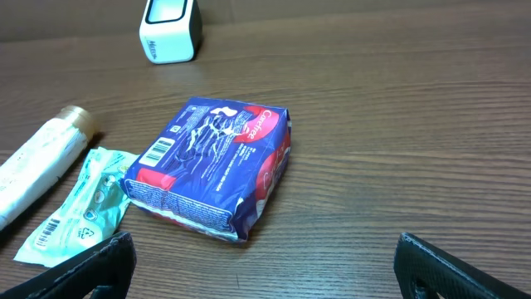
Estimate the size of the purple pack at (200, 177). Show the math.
Real span ~ 12.9 cm
Opposite edges: (177, 223), (239, 102)
Span in pixels = sqrt((239 - 177)**2 + (223 - 102)**2) = 136 px
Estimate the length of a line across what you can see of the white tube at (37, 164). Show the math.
Real span ~ 5.4 cm
Opposite edges: (21, 147), (54, 182)
Span in pixels = sqrt((54 - 21)**2 + (182 - 147)**2) = 48 px
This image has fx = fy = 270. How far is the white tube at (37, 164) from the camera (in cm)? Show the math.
Depth = focal length * real span / span in pixels = 270 * 5.4 / 48 = 30.4 cm
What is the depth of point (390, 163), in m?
0.271
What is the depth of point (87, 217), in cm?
23.6
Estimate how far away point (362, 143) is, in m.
0.294
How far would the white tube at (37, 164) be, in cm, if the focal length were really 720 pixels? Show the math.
Depth = focal length * real span / span in pixels = 720 * 5.4 / 48 = 81.0 cm
